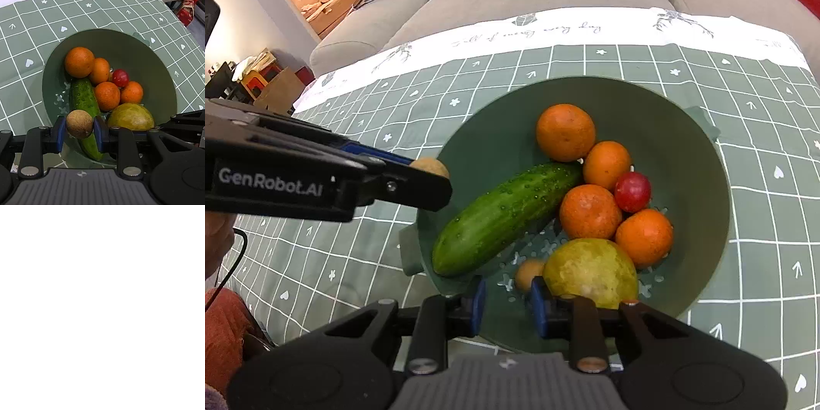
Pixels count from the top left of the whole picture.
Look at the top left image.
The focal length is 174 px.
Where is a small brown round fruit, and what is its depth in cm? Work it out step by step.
Location: (79, 124)
Edge pixels: (79, 109), (79, 139)
Apparent size = 139 - 109 = 30 px
True size ≈ 2.6 cm
Distance = focal length * true size / apparent size = 174 * 2.6 / 30 = 15.1 cm
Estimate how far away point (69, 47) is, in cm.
24.7
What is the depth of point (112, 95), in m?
0.26
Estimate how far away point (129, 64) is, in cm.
29.1
